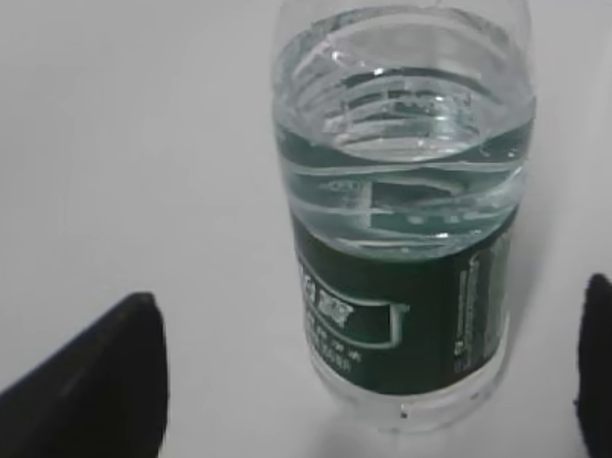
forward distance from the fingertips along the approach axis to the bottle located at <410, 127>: 4.0 centimeters
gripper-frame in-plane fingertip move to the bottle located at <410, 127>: right: 0.8 centimeters, up: 2.0 centimeters
